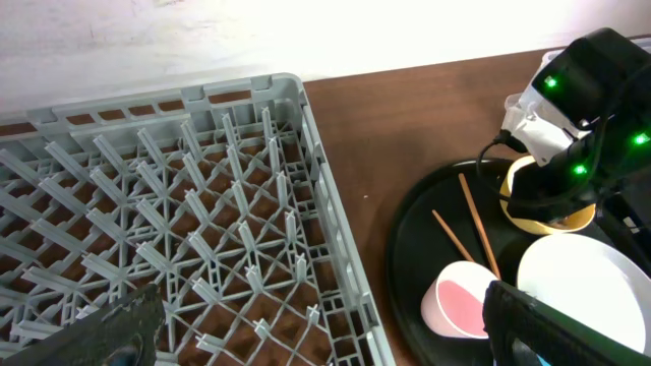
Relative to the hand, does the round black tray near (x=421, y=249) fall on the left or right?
I'd say right.
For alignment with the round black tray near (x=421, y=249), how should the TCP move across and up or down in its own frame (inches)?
It's 5.2 in right and 8.2 in down.
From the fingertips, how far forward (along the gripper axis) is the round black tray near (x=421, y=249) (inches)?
11.7 in.
